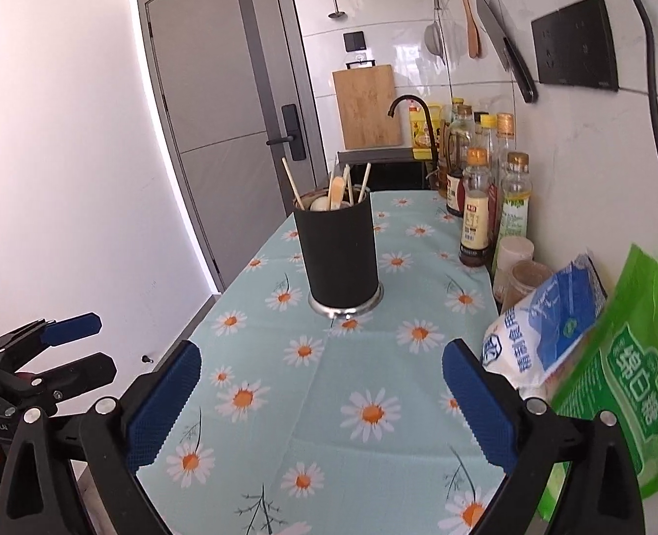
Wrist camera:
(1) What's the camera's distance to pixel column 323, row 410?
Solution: About 0.306 m from the camera.
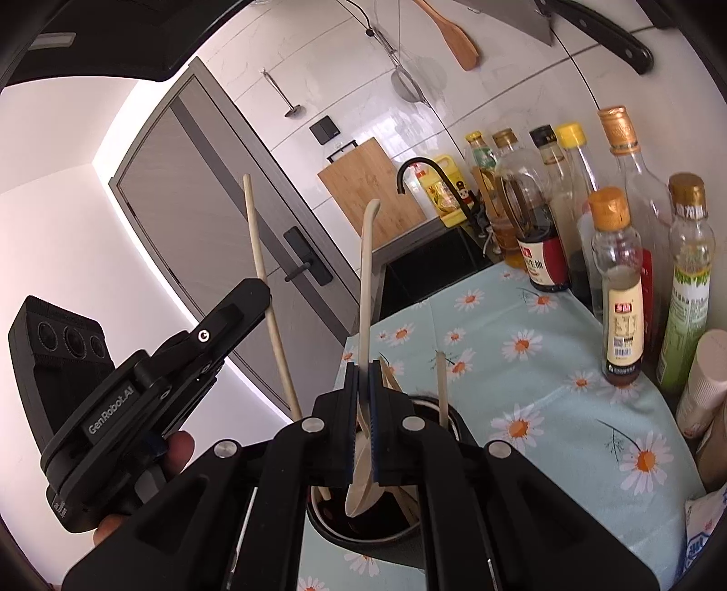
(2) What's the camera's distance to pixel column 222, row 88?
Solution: About 0.808 m from the camera.
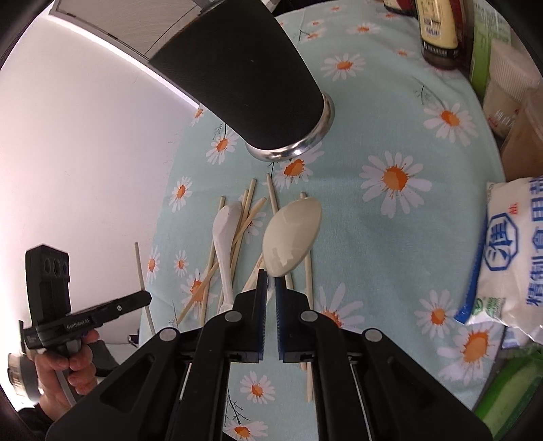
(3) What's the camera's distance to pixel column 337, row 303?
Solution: About 0.149 m from the camera.
